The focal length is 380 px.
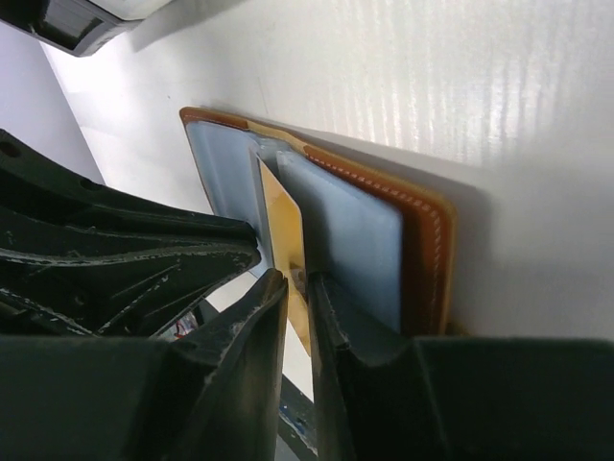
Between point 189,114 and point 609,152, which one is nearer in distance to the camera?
point 609,152

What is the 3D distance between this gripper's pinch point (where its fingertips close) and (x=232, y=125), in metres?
0.072

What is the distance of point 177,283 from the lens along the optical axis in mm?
180

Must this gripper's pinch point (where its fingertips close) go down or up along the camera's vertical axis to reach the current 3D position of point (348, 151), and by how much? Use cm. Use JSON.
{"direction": "up", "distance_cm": 4.3}

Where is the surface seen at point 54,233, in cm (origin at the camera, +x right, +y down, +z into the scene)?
(-9.7, 0.2, 14.4)

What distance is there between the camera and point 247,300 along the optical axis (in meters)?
0.103

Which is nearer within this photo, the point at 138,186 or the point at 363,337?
the point at 363,337

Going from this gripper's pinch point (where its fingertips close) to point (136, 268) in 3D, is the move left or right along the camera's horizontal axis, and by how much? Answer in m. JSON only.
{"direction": "left", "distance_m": 0.072}

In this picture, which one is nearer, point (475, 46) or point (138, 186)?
point (475, 46)

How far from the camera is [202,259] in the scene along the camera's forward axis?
0.577 ft

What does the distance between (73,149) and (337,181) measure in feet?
2.274

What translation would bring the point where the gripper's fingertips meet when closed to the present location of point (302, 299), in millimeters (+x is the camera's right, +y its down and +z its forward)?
(2, 10, 1)

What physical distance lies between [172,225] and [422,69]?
131 mm

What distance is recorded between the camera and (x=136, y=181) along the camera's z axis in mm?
419

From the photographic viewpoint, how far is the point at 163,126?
25.8cm

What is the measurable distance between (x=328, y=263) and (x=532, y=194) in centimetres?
7.0

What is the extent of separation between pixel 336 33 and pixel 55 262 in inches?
5.13

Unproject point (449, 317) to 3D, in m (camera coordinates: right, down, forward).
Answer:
(0.045, 0.028, 0.117)

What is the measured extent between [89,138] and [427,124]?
60.5cm

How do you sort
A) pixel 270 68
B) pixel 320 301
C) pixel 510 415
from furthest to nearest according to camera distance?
1. pixel 270 68
2. pixel 320 301
3. pixel 510 415

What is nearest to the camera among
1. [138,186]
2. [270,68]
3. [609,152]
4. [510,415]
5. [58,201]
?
[510,415]

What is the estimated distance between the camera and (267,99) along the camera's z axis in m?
0.146

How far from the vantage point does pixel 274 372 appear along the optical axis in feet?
0.362

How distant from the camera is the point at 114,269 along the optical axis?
163 millimetres

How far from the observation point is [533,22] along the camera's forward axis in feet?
0.220

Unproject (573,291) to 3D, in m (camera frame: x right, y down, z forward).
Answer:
(0.059, 0.014, 0.082)

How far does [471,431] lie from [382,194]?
0.256 feet
